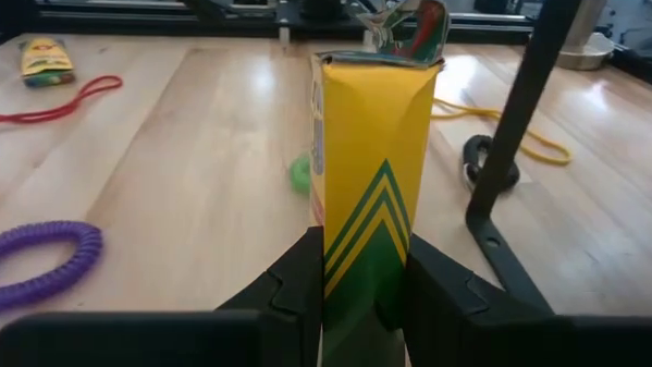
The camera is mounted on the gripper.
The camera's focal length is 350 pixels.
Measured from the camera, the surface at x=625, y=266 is 18 centimeters away.
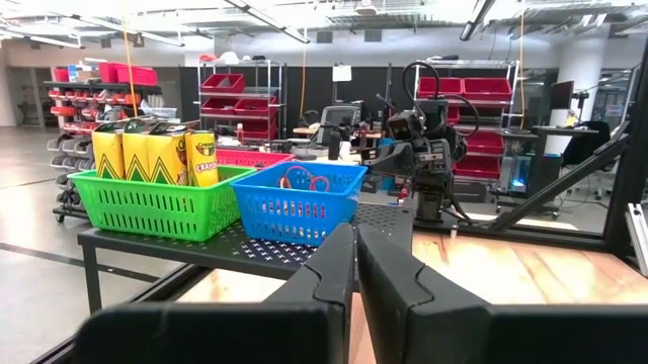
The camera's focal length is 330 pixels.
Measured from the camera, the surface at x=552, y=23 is 410 centimeters away.
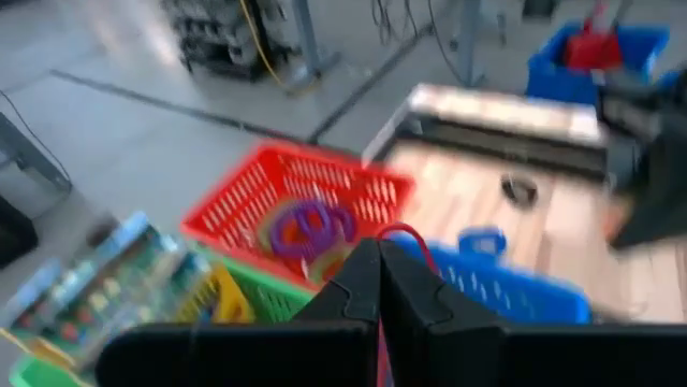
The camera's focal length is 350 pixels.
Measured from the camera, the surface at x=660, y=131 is 21 centimeters away.
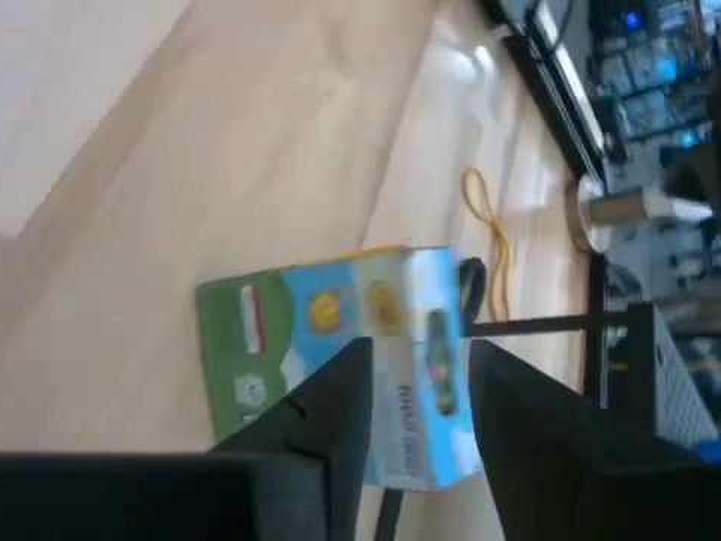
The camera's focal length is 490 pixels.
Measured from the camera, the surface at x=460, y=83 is 40 centimeters away.
